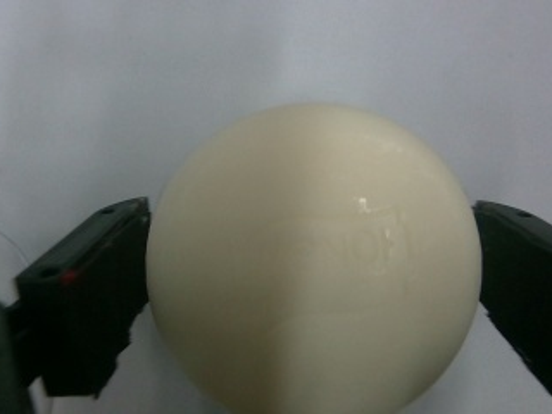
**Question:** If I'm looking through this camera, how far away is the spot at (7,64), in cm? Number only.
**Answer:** 10.4

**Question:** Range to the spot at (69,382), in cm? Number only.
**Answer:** 6.3

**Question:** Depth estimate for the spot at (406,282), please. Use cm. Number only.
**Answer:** 6.9

